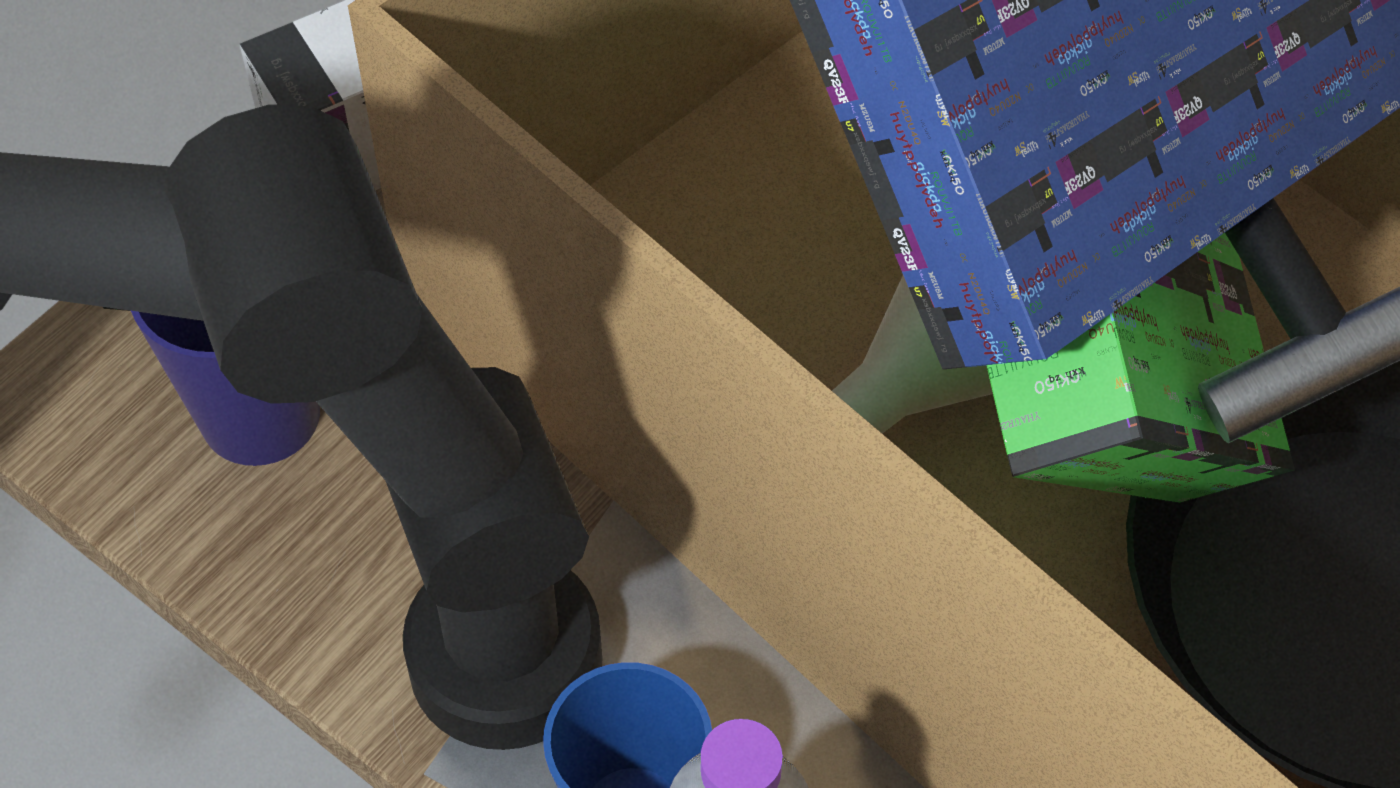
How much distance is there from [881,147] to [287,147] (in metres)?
0.241

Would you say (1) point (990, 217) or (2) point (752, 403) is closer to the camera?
(1) point (990, 217)

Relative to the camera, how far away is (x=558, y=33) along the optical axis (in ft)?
3.559

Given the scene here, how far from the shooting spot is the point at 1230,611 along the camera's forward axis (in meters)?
1.054

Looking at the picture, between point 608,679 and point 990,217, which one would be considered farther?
point 608,679

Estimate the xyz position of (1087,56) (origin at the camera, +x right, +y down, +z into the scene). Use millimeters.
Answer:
(149, -130, 881)

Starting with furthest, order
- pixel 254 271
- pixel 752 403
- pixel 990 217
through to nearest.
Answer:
pixel 752 403
pixel 990 217
pixel 254 271

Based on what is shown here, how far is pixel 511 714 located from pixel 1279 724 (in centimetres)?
34.2

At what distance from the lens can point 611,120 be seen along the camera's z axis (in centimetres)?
117.0

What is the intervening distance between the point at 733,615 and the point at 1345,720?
0.915 feet

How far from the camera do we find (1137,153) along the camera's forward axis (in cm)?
89.4

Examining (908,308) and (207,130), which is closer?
(207,130)

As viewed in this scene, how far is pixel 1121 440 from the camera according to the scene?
2.873 feet

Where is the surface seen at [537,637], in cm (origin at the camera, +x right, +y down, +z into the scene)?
(-7.0, 10.5, 98.5)

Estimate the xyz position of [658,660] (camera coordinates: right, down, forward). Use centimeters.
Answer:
(-1.9, 12.2, 104.7)

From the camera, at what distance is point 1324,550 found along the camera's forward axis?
3.517 feet

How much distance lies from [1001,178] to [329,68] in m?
0.424

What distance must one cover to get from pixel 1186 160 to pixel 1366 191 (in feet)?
0.959

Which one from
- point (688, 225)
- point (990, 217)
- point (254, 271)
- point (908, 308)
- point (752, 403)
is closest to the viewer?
point (254, 271)

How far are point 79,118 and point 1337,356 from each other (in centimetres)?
170.5

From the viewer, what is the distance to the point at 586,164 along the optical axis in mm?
1180

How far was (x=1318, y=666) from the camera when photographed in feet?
3.408

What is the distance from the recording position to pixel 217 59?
2.390 m
